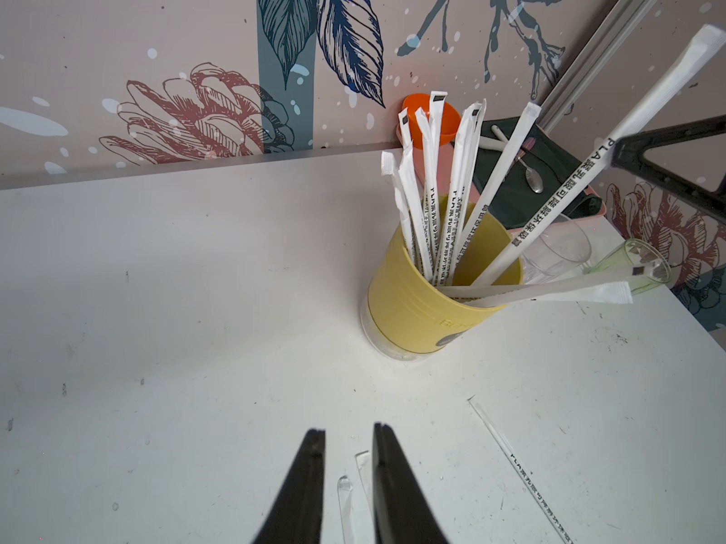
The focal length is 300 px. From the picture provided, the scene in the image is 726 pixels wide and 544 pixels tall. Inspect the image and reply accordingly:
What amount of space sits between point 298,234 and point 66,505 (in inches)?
12.88

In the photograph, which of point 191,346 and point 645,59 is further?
point 645,59

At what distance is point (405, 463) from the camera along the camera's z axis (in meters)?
0.079

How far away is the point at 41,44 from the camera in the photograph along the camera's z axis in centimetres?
30.5

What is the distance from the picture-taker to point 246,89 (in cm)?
43.4

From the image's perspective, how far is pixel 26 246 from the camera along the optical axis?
1.056ft

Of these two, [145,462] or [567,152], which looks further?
[567,152]

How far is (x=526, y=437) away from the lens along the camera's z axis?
0.367 meters

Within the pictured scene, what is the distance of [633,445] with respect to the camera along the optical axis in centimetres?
39.8

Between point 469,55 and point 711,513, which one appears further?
point 469,55

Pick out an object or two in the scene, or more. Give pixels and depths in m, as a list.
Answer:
- yellow cup (415, 306): 0.267 m

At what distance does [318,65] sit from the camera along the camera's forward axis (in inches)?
17.99

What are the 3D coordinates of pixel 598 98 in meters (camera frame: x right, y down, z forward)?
(0.493, -0.343, 0.658)

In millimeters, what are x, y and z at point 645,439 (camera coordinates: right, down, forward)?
(357, 199, 407)

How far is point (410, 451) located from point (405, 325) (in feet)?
0.433

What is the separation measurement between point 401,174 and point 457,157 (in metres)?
0.092

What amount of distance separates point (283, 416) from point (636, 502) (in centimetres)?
40.8

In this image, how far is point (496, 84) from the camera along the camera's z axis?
648mm
